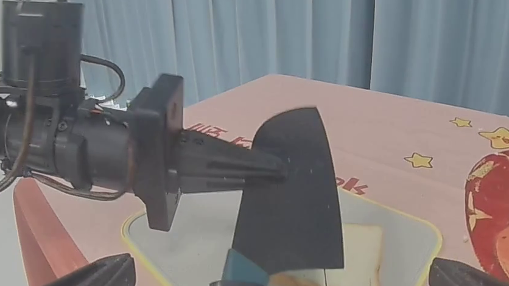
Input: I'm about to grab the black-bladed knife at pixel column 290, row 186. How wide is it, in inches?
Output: 2.4
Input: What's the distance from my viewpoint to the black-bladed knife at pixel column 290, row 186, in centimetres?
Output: 20.5
